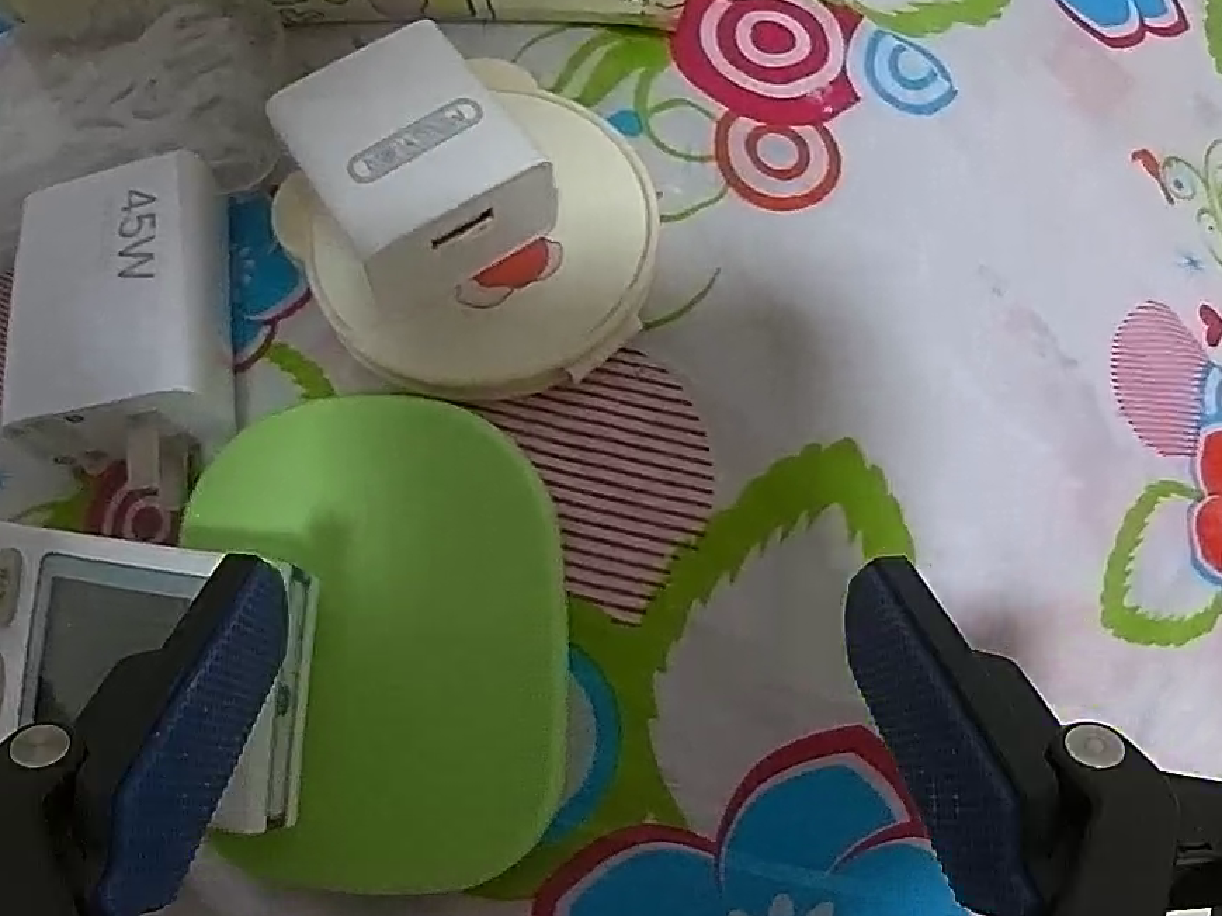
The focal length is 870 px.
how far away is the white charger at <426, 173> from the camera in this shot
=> 149 mm.
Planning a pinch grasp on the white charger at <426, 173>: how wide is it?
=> 37 mm.
